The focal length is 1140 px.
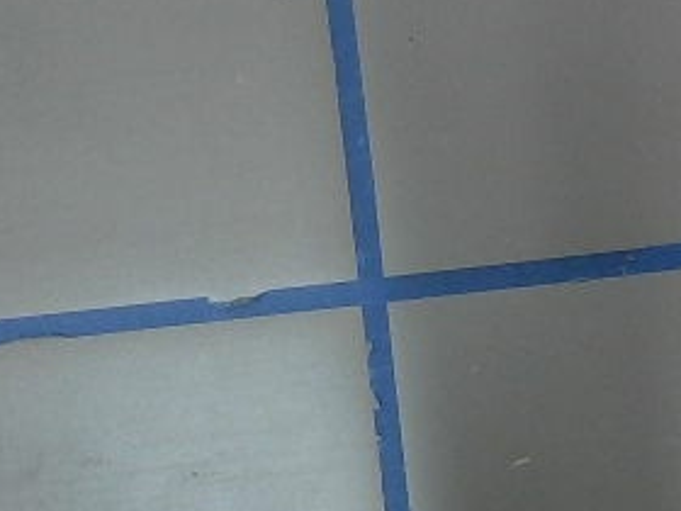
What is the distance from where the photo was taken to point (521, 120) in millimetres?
433

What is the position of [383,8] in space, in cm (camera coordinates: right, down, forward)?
(1.6, -9.1, 43.6)

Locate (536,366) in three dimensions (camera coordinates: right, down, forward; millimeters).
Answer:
(76, 43, 437)

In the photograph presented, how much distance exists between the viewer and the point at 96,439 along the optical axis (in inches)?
17.83

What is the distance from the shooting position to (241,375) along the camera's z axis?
447 millimetres

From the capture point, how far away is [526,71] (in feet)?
1.419

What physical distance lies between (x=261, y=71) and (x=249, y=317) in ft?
0.305

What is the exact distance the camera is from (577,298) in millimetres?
434

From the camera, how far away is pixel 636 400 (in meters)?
0.434

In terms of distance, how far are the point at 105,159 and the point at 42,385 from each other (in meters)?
0.091

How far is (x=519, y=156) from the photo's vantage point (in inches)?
17.09

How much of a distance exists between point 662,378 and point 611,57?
0.124 m

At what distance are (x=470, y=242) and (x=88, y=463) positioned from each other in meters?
0.173

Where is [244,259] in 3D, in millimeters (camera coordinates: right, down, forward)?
(-36, 2, 445)

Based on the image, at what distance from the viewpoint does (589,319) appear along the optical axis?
434mm

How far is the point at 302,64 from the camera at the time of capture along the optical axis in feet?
1.442

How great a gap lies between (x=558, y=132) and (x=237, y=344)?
14.8cm

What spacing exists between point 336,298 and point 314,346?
2.1cm
